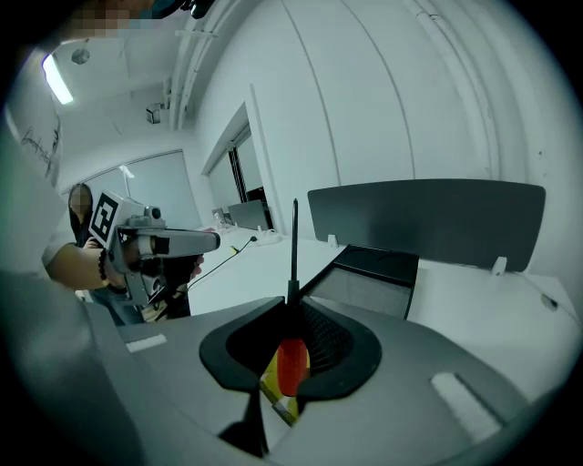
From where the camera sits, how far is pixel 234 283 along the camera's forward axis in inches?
18.65

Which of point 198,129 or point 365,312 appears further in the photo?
point 198,129

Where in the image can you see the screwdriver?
(291, 362)

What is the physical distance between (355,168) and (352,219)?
223mm

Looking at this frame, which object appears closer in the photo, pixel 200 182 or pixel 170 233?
pixel 170 233

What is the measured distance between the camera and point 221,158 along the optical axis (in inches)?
67.12

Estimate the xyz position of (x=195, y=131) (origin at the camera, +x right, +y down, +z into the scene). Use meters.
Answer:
(-1.962, -1.999, 2.074)

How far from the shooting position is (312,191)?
0.550m

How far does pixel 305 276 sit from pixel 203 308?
35.2 cm

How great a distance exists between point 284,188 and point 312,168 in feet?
0.829

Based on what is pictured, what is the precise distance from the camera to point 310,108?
52.4 cm

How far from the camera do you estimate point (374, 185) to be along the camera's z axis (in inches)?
14.39

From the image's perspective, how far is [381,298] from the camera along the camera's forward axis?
0.219m

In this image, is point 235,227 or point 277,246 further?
point 235,227

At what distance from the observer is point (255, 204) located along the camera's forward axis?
970mm

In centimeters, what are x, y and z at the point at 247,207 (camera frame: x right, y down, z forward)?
(-37.0, -19.0, 108.8)

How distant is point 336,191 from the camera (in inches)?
18.48

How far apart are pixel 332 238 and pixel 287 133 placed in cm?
61.8
